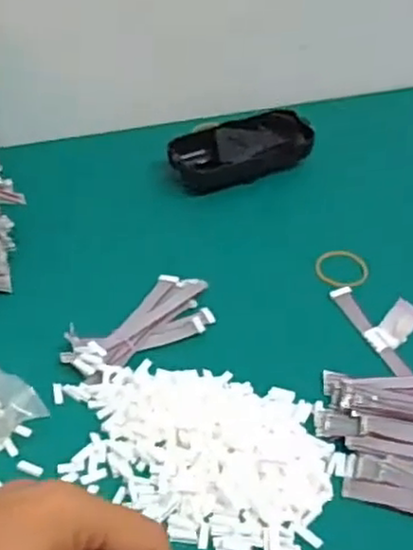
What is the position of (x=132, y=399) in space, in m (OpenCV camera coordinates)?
(-0.041, 0.068, 0.376)

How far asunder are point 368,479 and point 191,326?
140 millimetres

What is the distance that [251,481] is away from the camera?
1.123 ft

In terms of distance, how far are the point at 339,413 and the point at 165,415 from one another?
3.68 inches

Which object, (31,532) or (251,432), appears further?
(251,432)

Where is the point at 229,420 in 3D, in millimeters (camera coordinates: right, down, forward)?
(12, 77, 364)

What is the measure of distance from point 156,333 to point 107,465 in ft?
0.311

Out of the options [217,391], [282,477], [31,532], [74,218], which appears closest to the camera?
[31,532]

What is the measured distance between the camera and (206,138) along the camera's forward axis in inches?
21.60

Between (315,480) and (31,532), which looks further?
(315,480)

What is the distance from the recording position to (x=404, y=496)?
0.344m

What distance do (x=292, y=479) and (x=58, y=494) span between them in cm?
14.2

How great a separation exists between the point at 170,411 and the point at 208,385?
3.0 cm

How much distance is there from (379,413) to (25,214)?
0.304 meters

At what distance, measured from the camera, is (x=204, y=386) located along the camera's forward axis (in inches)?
15.06

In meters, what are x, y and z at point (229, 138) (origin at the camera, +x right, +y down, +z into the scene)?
(0.017, -0.104, 0.551)

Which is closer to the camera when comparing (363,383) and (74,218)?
(363,383)

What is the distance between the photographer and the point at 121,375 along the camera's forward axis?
0.397m

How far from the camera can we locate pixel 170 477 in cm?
34.7

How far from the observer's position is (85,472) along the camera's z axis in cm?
35.3

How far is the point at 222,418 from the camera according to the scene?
364 mm

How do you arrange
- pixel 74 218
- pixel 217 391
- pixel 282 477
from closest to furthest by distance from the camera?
pixel 282 477, pixel 217 391, pixel 74 218

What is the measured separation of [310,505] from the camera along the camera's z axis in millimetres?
339
